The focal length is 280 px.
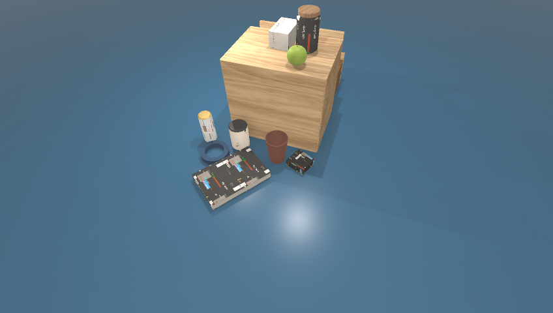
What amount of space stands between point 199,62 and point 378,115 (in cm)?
102.5

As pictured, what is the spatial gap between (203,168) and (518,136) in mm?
1289

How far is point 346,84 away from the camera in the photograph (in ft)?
4.665

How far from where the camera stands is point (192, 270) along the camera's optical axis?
0.826 meters

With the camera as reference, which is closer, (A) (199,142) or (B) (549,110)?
(A) (199,142)

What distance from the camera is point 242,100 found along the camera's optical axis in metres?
1.055

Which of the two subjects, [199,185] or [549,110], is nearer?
[199,185]

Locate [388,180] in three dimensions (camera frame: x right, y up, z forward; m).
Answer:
(0.414, -0.088, 1.026)

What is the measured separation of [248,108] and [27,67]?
1.454 meters

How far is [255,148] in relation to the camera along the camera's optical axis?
1.145 metres

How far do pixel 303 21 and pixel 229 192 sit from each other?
24.12 inches

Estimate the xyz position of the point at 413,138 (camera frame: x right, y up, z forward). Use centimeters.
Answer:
(57.2, 7.5, 116.2)

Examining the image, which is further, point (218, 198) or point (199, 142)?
point (199, 142)

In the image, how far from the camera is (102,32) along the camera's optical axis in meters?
1.867

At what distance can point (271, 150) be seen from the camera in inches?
40.16

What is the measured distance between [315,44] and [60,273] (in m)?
1.072

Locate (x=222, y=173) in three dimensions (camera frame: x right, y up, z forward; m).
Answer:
(-0.198, -0.064, 1.027)

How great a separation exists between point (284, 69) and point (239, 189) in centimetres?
43.5

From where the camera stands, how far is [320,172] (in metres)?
1.056

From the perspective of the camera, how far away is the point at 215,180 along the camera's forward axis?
1007 mm

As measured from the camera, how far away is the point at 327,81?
2.953 feet
